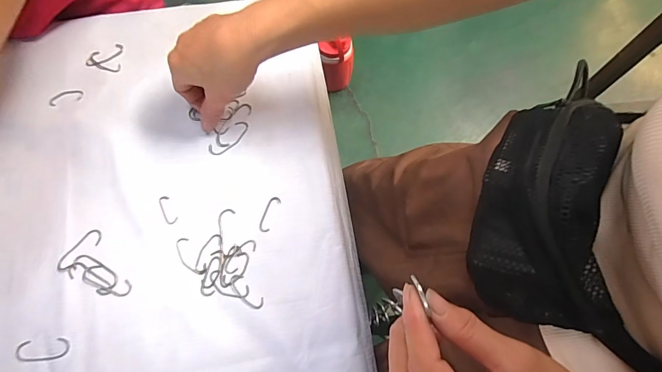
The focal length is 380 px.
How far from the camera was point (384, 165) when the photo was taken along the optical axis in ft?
1.84

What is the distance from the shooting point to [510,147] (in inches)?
11.51

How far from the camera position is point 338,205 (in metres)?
0.37

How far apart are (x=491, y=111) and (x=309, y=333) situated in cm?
119.9

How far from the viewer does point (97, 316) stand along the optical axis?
321 mm

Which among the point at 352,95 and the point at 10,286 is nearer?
the point at 10,286

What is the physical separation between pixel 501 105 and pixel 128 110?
1251 millimetres

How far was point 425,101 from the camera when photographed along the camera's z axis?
1339mm

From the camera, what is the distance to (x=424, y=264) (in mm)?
437

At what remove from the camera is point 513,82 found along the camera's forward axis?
4.442ft

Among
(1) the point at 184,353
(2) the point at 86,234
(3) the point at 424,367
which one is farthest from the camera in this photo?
(2) the point at 86,234

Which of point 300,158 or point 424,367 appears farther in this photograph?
point 300,158

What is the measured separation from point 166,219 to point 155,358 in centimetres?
11.8

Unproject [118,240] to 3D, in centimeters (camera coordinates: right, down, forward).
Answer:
(-19.2, 4.9, 34.4)

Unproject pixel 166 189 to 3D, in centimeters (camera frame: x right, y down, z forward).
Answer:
(-15.6, 0.3, 36.1)

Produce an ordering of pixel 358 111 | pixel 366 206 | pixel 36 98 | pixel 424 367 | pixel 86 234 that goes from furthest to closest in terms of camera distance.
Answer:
pixel 358 111 > pixel 366 206 > pixel 36 98 > pixel 86 234 > pixel 424 367

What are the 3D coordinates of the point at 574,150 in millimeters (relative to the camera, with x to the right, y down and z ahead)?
(165, -24, 258)

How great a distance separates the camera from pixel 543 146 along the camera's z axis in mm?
267

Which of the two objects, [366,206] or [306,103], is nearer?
[306,103]

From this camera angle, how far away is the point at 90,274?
0.33 m

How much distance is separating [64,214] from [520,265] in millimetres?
389

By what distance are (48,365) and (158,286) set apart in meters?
0.10

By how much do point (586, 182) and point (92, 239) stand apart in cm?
39.6
